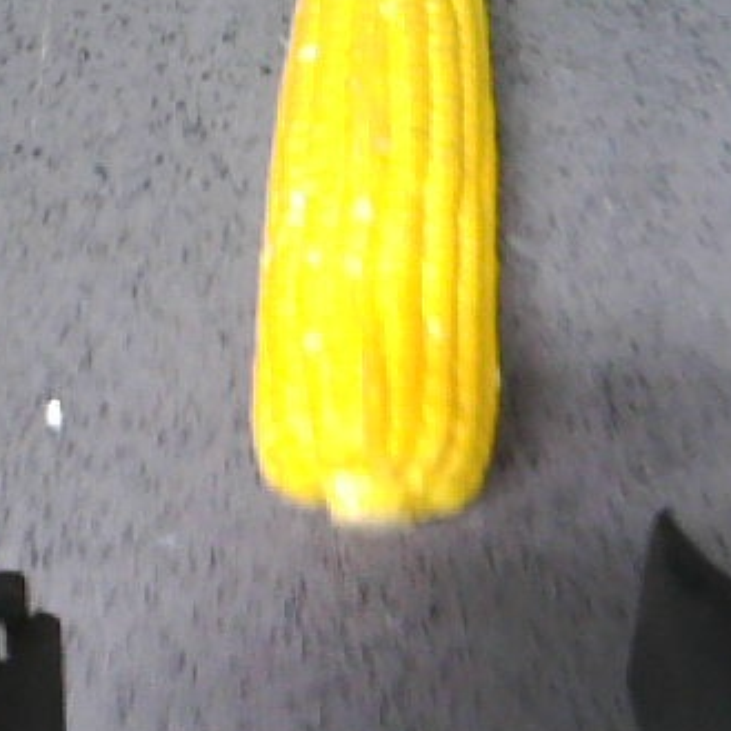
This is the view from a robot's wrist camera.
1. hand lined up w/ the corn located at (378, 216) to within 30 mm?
yes
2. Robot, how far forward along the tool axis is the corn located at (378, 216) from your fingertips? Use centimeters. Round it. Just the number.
12
